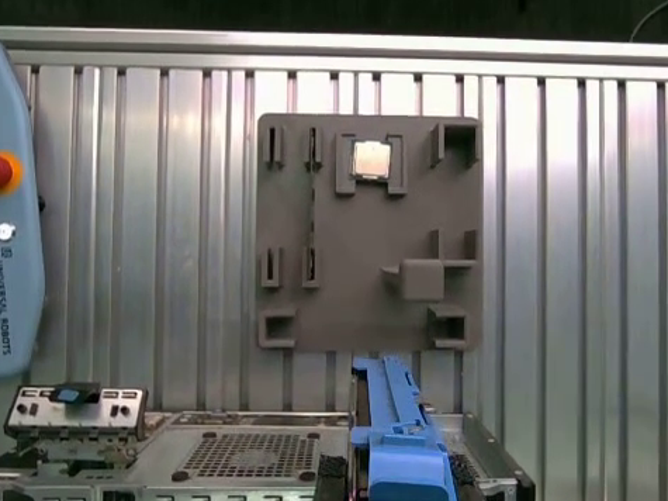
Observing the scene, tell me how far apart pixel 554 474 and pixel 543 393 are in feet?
0.256

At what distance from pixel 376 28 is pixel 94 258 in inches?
41.24

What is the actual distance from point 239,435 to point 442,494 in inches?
13.73

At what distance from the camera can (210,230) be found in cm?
52.0

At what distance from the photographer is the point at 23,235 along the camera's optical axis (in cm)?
47.9

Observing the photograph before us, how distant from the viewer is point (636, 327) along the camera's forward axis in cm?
51.6

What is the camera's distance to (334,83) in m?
0.525

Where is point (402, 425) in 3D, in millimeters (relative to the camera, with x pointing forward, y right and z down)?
(152, 19, 48)

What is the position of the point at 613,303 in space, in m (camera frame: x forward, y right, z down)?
(0.517, 0.268, 0.051)

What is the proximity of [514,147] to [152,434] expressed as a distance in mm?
405

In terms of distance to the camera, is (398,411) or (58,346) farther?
(58,346)

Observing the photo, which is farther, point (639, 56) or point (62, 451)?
point (639, 56)

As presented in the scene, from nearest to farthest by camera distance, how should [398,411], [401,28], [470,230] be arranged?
1. [398,411]
2. [470,230]
3. [401,28]

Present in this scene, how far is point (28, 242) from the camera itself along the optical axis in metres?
0.478

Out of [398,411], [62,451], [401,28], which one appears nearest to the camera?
[398,411]

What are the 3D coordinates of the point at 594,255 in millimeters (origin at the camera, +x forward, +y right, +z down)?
(518, 249, 5)

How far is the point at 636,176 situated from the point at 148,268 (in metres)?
0.470

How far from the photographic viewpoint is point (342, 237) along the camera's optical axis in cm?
50.9

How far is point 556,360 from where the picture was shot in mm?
517

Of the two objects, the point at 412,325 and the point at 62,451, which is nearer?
the point at 62,451

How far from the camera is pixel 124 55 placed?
1.717ft

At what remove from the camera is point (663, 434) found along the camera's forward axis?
1.689 ft

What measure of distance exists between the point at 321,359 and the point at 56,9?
49.96 inches
